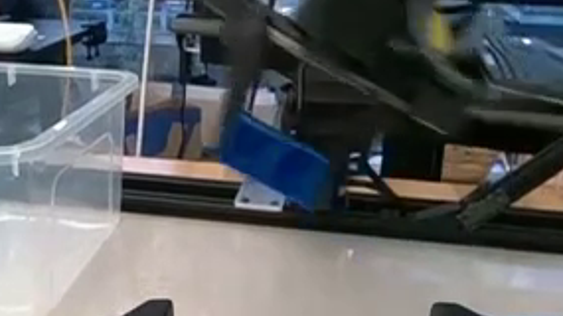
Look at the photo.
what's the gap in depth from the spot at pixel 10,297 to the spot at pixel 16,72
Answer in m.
Roughly 0.159 metres.
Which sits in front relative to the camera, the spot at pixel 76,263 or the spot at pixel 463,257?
The spot at pixel 76,263.
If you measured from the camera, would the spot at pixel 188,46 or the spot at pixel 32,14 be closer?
The spot at pixel 188,46.
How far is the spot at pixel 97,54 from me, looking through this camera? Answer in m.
Roughly 2.640 metres.
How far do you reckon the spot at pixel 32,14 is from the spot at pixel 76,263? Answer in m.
Roughly 2.076 metres.
